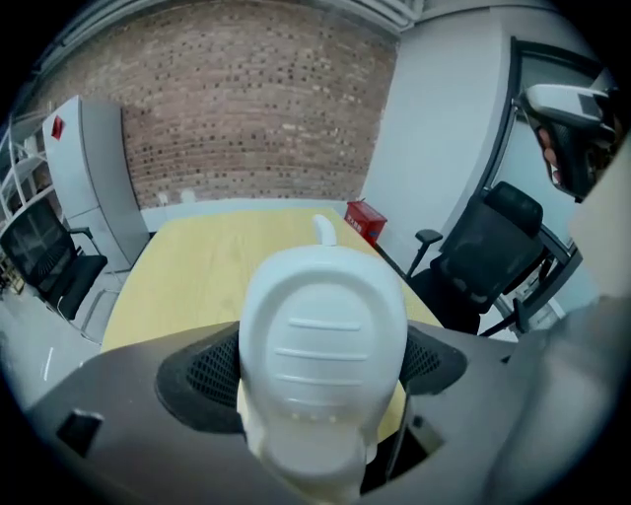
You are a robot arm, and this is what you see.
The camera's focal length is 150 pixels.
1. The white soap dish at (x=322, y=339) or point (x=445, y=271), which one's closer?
The white soap dish at (x=322, y=339)
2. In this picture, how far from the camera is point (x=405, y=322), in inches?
2.5 inches
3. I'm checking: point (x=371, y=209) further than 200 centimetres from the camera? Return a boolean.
False
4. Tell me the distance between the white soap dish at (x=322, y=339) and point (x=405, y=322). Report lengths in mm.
42 millimetres
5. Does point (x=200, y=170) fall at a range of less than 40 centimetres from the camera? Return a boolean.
False
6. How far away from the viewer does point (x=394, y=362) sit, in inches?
2.4 inches
